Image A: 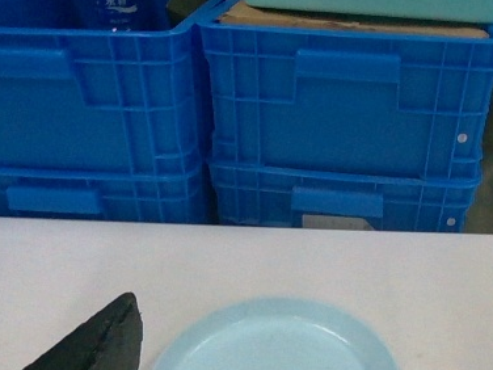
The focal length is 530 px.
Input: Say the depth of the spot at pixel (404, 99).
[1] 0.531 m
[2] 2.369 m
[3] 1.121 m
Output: [1]
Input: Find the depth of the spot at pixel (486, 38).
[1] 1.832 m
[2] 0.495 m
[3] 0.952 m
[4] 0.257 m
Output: [2]
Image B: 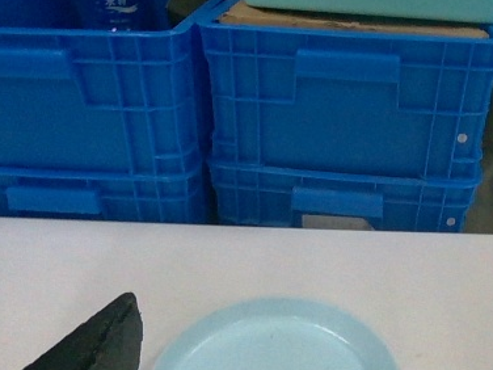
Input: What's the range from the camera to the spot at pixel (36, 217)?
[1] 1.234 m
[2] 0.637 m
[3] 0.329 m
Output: [2]
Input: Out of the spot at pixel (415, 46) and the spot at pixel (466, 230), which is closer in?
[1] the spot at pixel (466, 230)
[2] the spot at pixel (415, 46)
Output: [2]
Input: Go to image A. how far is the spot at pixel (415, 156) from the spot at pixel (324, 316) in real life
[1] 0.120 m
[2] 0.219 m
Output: [2]
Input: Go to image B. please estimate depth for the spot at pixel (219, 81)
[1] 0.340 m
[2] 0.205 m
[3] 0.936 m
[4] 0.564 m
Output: [4]
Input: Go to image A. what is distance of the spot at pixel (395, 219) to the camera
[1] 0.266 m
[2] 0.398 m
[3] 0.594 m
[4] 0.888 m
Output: [3]
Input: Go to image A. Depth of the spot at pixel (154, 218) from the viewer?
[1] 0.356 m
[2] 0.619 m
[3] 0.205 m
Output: [2]
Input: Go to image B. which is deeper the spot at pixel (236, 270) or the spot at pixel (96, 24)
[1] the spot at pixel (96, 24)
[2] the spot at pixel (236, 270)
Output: [1]
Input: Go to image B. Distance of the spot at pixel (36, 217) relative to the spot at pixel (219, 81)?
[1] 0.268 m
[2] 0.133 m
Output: [1]
